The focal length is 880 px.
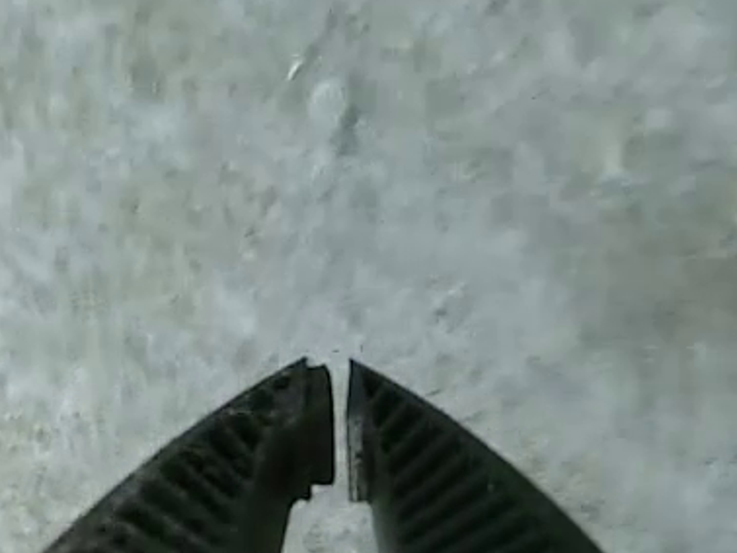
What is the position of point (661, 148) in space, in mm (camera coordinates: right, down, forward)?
(62, -27, 188)

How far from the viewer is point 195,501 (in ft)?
0.341

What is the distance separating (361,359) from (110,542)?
10.7 cm

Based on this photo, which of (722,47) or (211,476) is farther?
(722,47)

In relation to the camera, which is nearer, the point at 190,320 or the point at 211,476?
the point at 211,476

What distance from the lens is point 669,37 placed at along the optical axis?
18.4cm

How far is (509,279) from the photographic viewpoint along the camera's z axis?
0.194 meters

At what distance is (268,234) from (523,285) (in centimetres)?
5.7

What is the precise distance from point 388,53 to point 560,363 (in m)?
0.077

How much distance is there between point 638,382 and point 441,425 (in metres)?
0.090

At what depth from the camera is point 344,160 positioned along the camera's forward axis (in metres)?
0.191

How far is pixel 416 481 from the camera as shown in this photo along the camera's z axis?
111mm

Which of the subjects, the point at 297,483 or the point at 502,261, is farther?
the point at 502,261

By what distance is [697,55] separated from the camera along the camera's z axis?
0.606 ft

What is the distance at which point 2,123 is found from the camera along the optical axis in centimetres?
19.3

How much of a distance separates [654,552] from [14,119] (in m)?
0.174

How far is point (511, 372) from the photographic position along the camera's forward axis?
0.650 feet

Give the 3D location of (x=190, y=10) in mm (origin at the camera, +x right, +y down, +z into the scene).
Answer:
(-38, -56, 187)

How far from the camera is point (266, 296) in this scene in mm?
197

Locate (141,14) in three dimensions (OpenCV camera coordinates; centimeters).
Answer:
(-4.8, -5.5, 18.8)

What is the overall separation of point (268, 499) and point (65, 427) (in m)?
0.110
